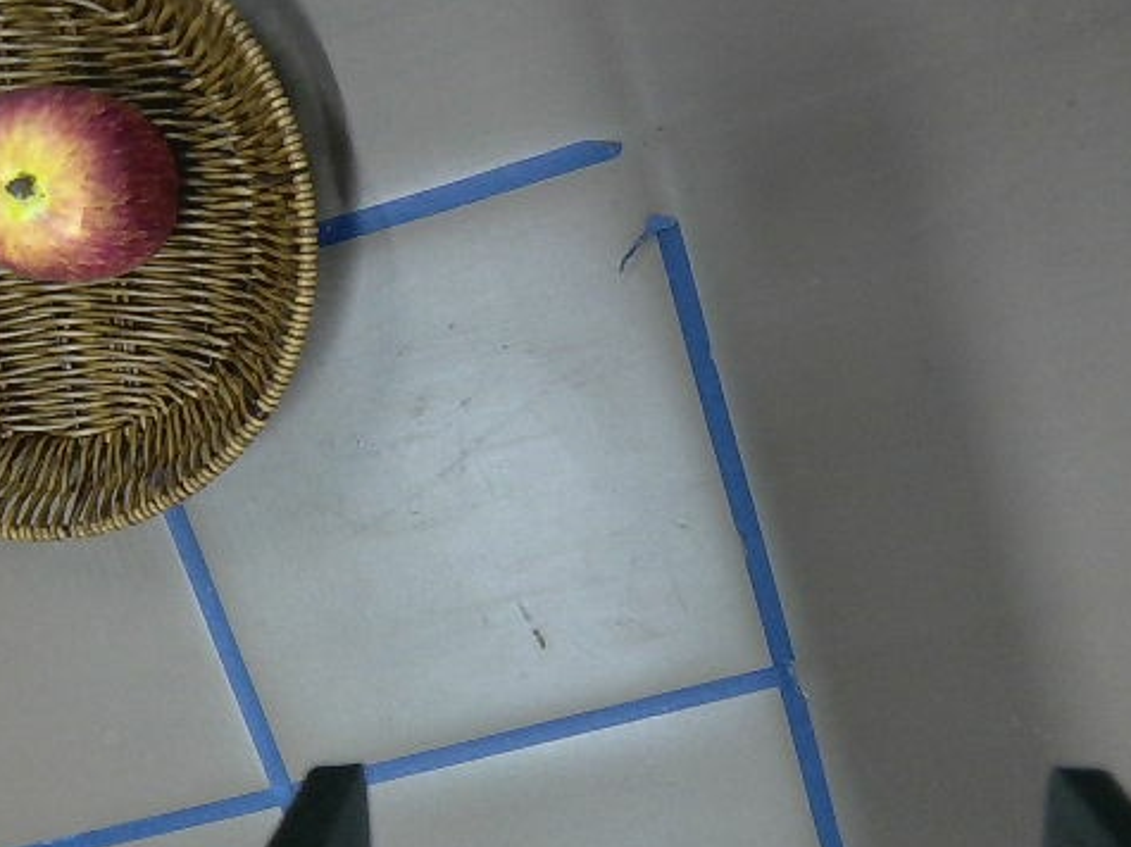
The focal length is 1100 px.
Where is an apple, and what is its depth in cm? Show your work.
Position in the image: (70, 167)
Edges: (71, 86), (71, 281)
Apparent size = 281 − 86 = 195 px
Real size ≈ 6.8 cm
Depth = focal length × real size ÷ apparent size = 1100 × 6.8 ÷ 195 = 38.4 cm
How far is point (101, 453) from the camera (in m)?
0.458
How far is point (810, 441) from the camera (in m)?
0.454
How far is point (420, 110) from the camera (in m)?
0.430
